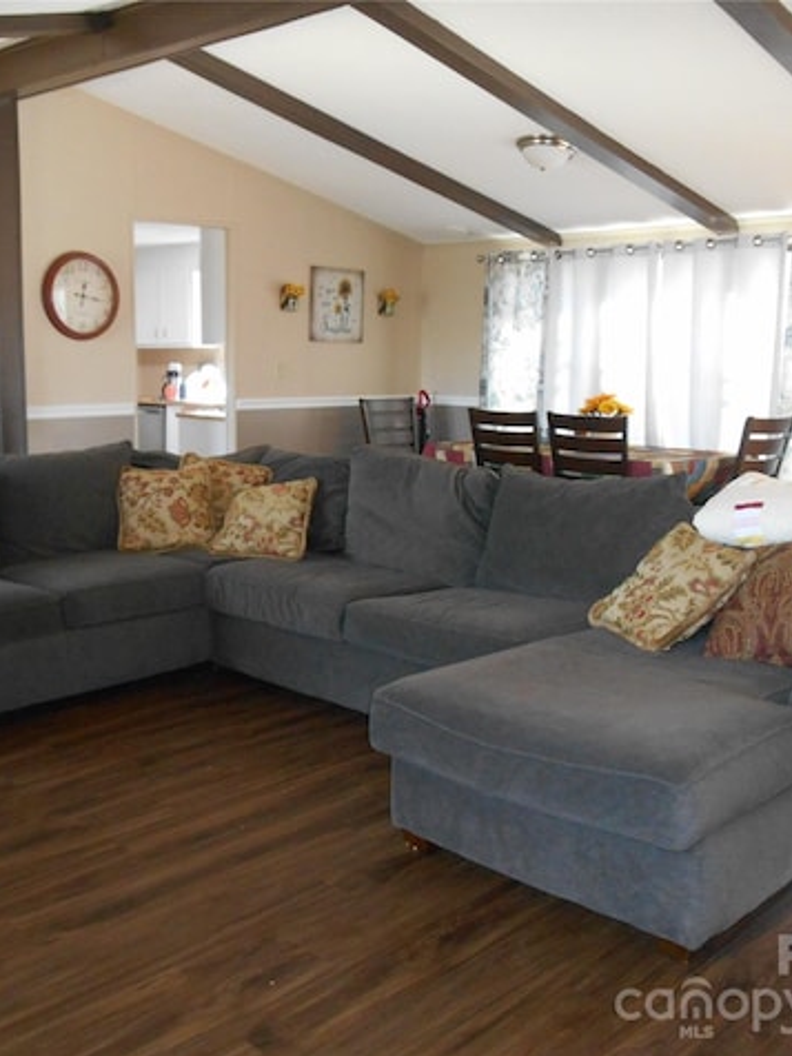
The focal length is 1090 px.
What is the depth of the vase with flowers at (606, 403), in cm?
591.0
